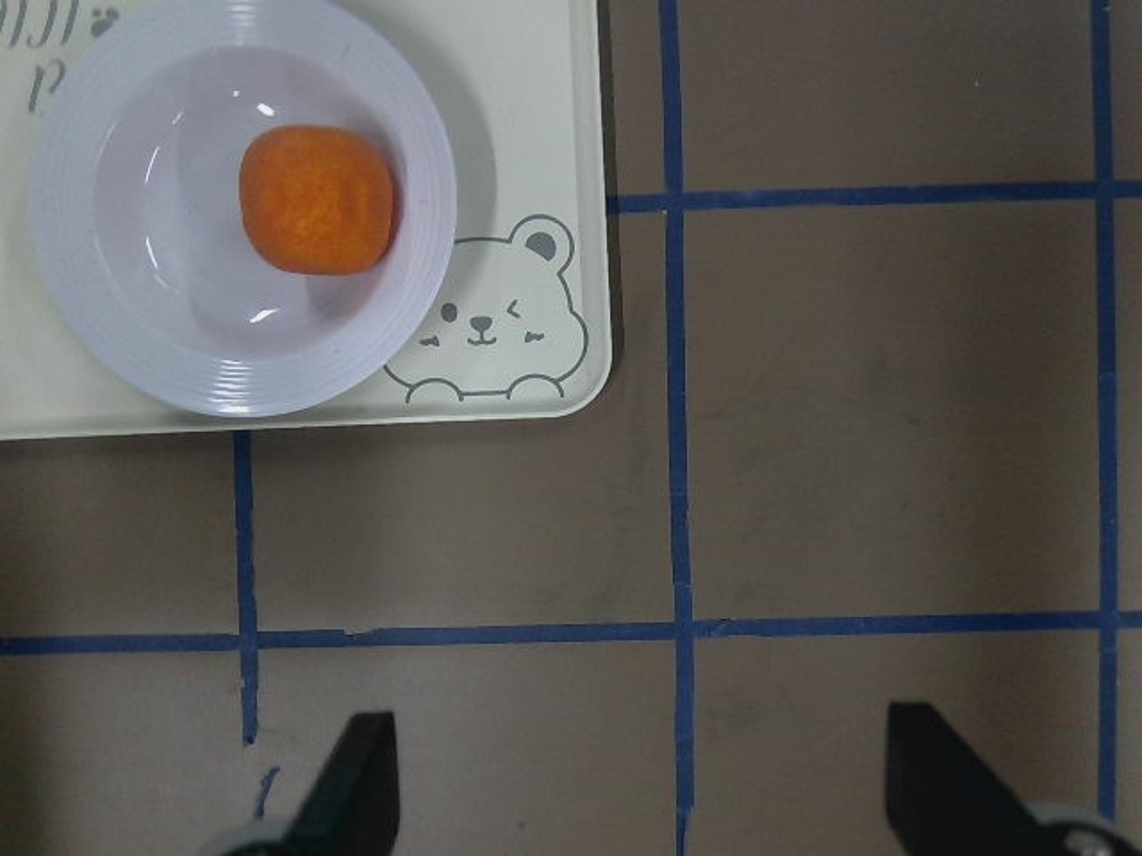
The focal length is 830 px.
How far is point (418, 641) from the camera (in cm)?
46.4
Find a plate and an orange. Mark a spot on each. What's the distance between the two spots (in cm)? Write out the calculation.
Plate: pixel (156, 277), depth ≈ 46.0 cm
Orange: pixel (314, 186), depth ≈ 39.3 cm
Offset in the image plane ≈ 11.3 cm
Depth offset = 46.0 − 39.3 = 6.7 cm
Distance = √(offset in the image plane² + depth offset²) = √(11.3² + 6.7²) = 13.1 cm
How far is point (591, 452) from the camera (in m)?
0.46
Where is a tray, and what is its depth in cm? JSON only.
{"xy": [509, 66], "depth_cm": 45.7}
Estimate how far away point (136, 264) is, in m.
0.46
